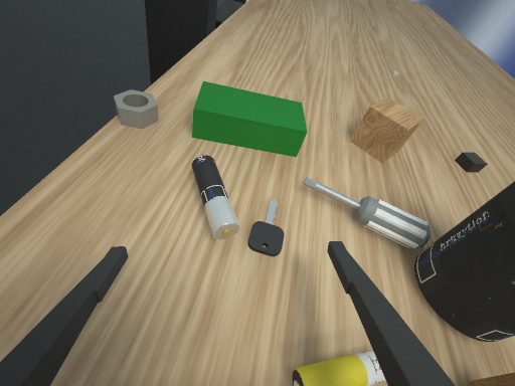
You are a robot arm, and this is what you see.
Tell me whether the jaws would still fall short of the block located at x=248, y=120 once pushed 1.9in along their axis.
yes
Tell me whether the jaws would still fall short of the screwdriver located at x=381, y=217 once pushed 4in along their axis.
no
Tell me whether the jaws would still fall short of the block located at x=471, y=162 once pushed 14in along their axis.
no
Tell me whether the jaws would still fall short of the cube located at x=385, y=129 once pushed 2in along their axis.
yes
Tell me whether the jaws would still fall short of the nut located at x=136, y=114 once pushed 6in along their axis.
no
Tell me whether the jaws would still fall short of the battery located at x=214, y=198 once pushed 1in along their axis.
yes
